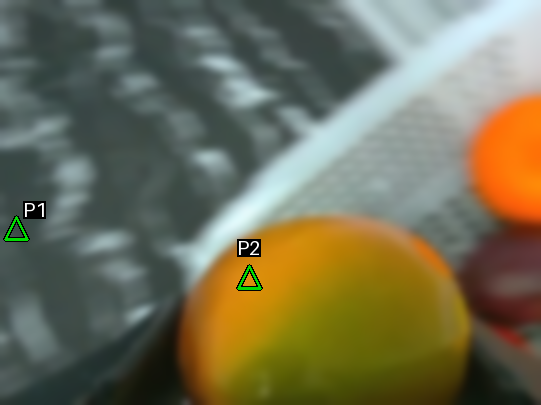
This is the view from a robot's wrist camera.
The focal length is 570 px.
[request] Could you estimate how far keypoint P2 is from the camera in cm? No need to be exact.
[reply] 10 centimeters
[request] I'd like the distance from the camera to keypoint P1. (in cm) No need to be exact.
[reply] 50 centimeters
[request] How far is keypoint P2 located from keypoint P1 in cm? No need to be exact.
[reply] 45 centimeters
